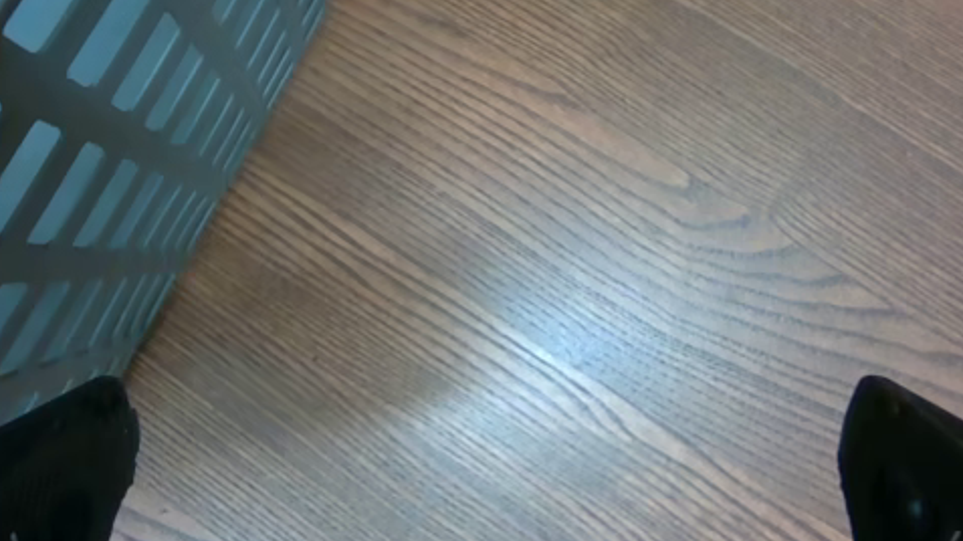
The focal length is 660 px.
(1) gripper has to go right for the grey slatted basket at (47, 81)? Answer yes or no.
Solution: No.
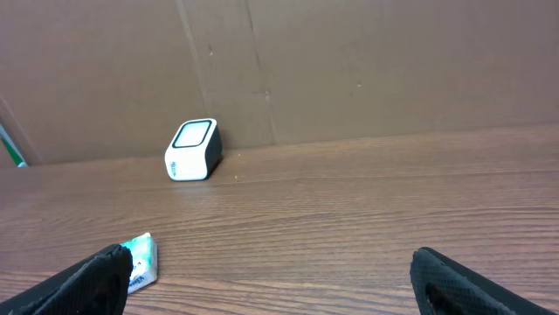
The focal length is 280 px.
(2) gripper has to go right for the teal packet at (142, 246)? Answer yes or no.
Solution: No.
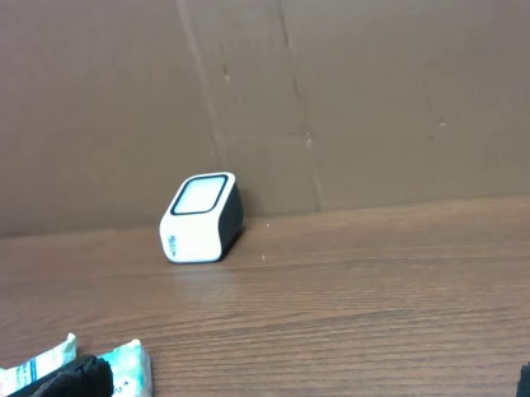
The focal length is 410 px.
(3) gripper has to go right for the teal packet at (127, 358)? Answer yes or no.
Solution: No.
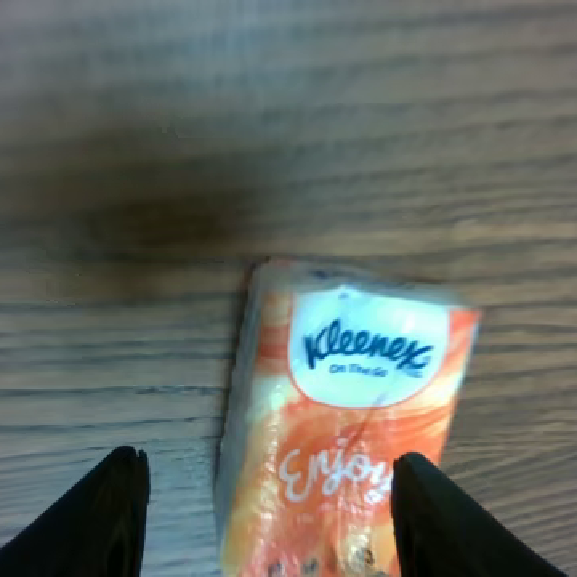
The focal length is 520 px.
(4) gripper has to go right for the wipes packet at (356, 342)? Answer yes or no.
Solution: Yes.
